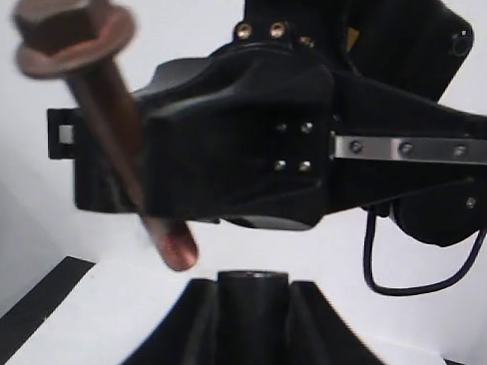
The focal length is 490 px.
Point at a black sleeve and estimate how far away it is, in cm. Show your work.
Location: (251, 356)
Edges: (216, 349), (285, 351)
Span in the image = sqrt((285 - 216)**2 + (351 - 349)**2) = 69 px
True span ~ 1.5 cm
Distance from the camera = focal length * true span / span in the image = 490 * 1.5 / 69 = 10.7 cm
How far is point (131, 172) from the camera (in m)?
0.096
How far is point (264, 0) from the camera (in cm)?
16.5
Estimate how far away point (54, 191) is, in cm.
76.7
